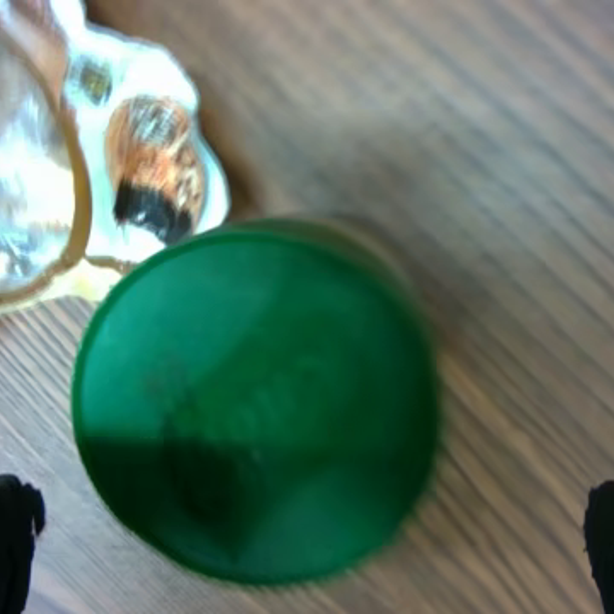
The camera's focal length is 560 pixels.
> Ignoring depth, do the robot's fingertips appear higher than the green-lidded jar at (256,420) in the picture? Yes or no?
no
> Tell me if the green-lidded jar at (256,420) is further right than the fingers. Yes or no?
no
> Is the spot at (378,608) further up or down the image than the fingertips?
down
